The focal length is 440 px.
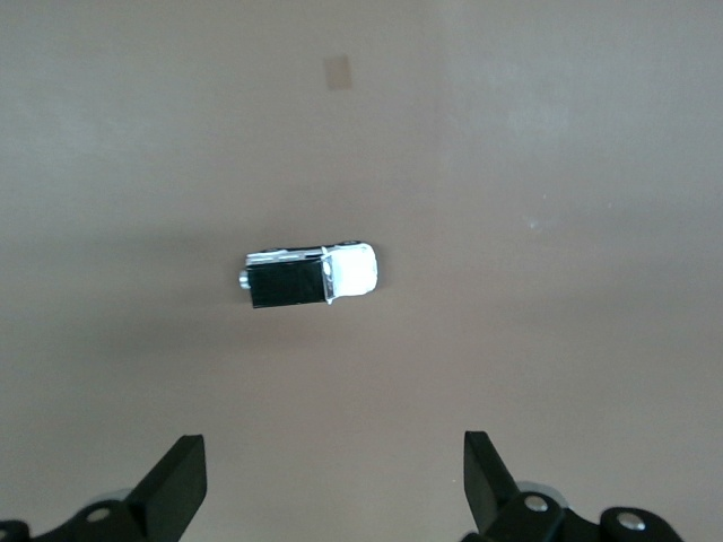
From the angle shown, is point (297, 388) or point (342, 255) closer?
point (342, 255)

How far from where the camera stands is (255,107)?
41.3 cm

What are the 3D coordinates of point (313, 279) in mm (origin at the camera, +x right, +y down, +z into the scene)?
(-49, 3, 415)

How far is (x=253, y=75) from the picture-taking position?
0.405 meters

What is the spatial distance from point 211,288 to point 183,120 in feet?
0.550

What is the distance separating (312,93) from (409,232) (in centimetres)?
16.3

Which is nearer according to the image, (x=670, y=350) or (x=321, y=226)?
(x=321, y=226)

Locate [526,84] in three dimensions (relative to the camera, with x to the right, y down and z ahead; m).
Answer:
(0.154, -0.183, 0.414)

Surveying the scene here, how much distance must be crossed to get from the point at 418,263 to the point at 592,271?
18.7cm

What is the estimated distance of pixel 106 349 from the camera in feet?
1.543

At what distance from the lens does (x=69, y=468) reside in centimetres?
50.6

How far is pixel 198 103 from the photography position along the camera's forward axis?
410 millimetres

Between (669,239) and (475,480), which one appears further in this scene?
(669,239)

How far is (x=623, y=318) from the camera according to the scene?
1.575 ft

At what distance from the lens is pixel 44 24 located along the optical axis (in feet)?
1.276

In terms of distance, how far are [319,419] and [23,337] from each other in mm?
330

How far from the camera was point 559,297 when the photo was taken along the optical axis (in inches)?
18.55

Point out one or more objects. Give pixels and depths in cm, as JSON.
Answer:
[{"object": "jeep", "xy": [312, 277], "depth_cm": 41.5}]
